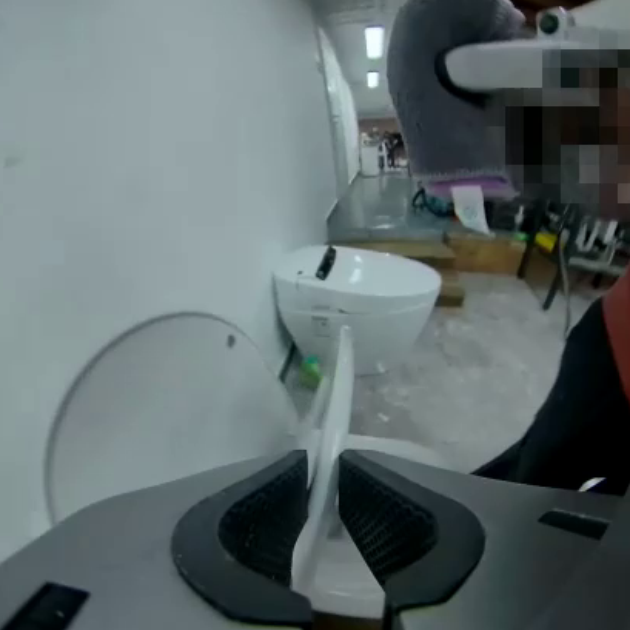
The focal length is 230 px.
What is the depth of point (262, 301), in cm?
87.0
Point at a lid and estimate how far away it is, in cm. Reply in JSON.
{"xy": [358, 279], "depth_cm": 82.0}
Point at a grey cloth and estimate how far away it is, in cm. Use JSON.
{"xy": [476, 154], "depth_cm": 9.3}
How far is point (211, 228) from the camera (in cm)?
54.5
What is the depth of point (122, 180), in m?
0.284
